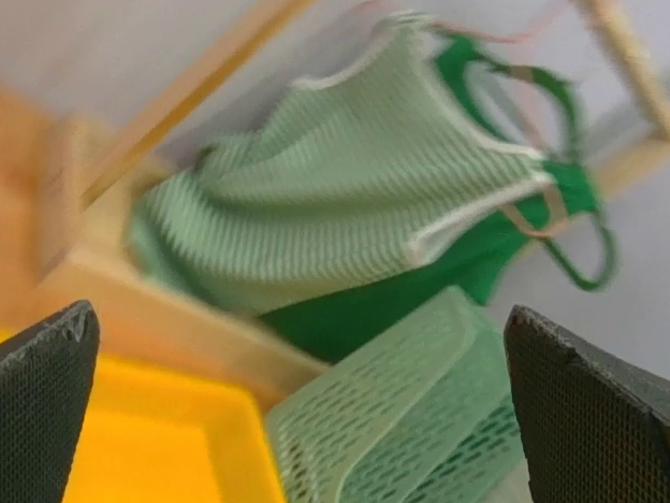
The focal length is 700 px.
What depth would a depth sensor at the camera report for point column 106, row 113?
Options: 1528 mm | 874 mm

874 mm

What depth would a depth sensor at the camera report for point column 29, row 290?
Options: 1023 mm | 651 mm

651 mm

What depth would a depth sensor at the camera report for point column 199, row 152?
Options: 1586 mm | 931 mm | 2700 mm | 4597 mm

931 mm

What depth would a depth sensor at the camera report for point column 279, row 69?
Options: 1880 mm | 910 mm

910 mm

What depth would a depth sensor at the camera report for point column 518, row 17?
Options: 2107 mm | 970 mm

970 mm

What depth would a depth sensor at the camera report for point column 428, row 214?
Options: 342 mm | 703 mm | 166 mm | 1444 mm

703 mm

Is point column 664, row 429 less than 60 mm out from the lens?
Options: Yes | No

No

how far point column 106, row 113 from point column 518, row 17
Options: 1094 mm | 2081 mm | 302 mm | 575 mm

575 mm

